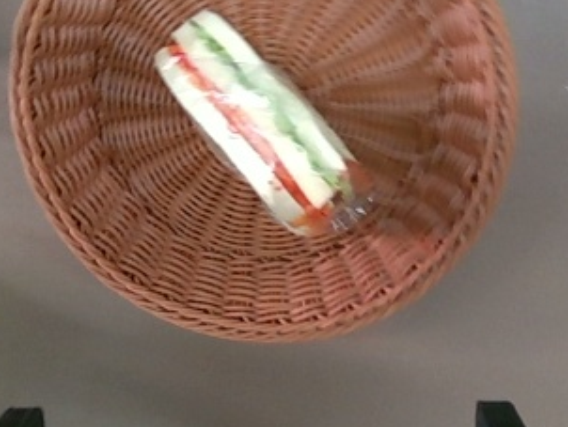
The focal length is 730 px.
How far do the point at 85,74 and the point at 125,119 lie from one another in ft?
0.124

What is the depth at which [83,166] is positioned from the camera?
1.532ft

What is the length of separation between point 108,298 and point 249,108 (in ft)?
0.698

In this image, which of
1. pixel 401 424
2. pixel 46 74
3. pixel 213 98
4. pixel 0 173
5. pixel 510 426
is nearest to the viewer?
pixel 510 426

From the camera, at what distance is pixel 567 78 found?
0.454 m

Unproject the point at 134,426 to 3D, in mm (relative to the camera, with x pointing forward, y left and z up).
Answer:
(568, 112, -159)

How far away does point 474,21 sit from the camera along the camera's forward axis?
392 mm

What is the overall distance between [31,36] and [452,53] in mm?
246

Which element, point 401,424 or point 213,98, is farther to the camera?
point 401,424

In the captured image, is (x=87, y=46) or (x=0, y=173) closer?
(x=87, y=46)

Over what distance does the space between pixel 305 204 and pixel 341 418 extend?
0.246 meters

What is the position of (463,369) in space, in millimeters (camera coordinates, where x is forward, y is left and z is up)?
(530, -129, -111)

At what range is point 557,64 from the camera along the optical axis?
0.451 meters

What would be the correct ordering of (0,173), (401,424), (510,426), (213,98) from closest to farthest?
(510,426) → (213,98) → (0,173) → (401,424)

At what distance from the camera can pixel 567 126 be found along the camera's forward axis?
0.465 m

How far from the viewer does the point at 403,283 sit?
17.69 inches

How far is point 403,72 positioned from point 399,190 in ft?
0.253

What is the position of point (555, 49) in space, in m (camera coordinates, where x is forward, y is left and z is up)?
(0.448, -0.172, 0.104)

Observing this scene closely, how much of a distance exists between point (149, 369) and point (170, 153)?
0.563ft

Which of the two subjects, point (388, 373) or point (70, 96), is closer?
point (70, 96)

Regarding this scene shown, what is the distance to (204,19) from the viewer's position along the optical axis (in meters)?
0.425

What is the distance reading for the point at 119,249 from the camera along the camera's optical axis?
18.53 inches

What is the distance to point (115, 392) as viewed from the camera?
559mm
